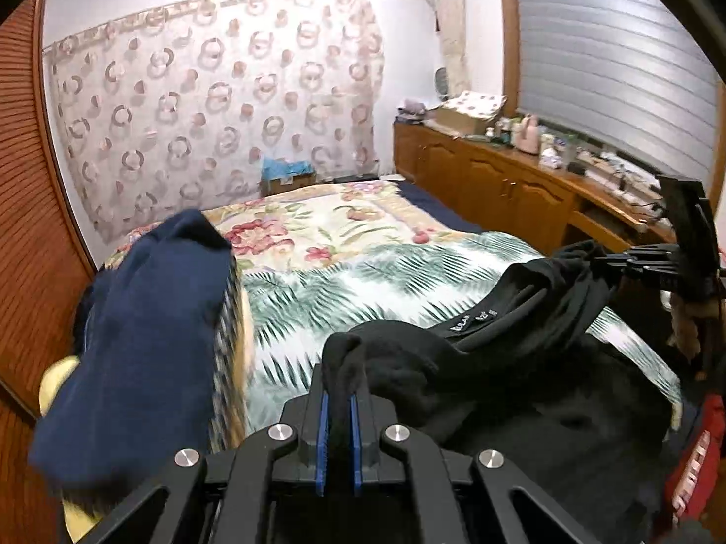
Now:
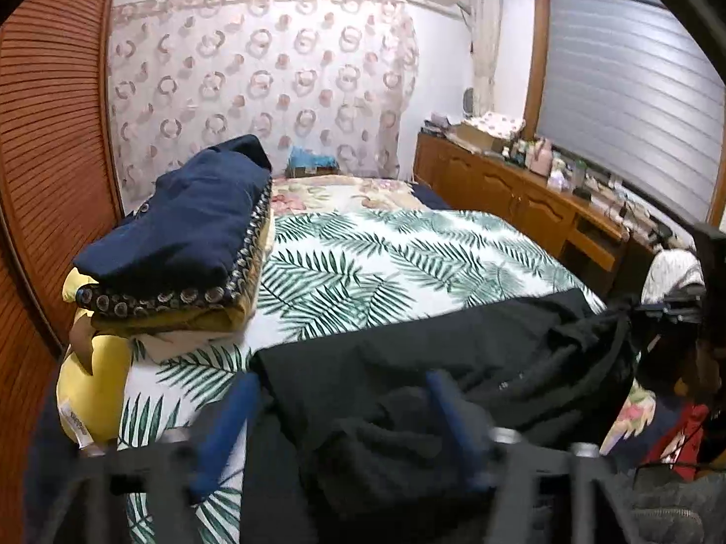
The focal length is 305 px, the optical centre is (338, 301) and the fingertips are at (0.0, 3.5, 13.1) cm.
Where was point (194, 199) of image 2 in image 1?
[133, 356]
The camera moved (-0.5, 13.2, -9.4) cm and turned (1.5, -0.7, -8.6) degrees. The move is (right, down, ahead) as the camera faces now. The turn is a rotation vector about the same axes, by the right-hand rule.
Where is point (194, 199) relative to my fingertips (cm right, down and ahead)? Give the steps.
Match in image 1: (133, 356)
Lens distortion: too large to triangulate
Depth ~ 27.8 cm
Right of the camera ~ -14.9 cm
Down from the camera ~ -10.6 cm
Offset = (right, down, depth) - fingertips = (-14.9, -10.6, 27.8) - (0.0, 3.5, 13.1) = (-14.9, -14.1, 14.7) cm
Between the fingers? no
